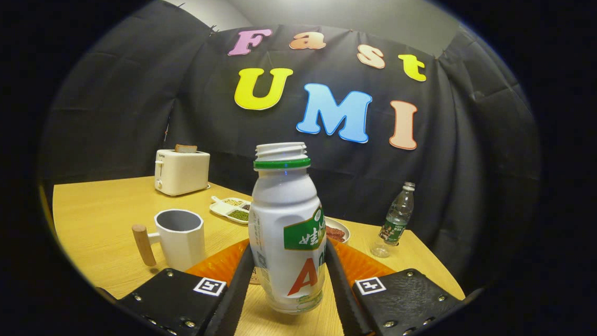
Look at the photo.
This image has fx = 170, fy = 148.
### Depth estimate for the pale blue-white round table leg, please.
The camera can't see the pale blue-white round table leg from here.

